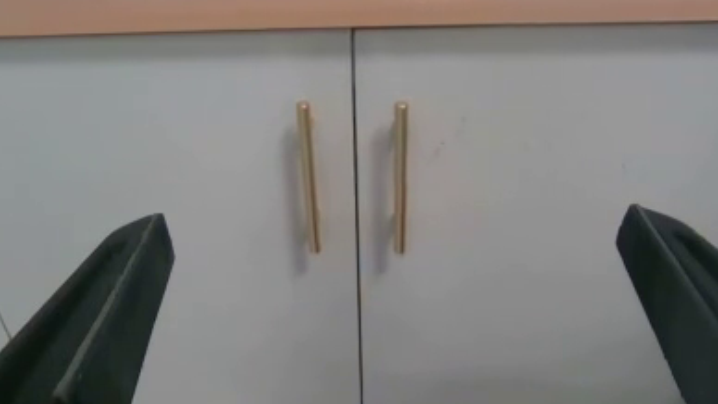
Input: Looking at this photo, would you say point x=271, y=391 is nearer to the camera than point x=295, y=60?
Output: No
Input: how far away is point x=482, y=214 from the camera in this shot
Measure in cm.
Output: 55.1 cm
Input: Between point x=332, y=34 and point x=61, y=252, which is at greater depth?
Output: Point x=61, y=252
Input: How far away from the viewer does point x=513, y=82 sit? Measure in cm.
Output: 48.9 cm
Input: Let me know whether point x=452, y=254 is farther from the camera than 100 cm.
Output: No
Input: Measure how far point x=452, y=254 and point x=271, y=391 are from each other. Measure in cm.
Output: 27.0 cm
